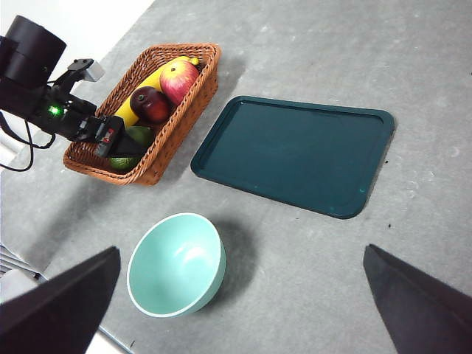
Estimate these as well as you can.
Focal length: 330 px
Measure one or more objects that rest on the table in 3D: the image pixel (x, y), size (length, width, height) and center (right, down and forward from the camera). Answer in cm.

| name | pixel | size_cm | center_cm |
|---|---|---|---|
| mint green bowl | [178, 266] | [11.7, 11.3, 5.8] | [-5.9, 10.9, 39.7] |

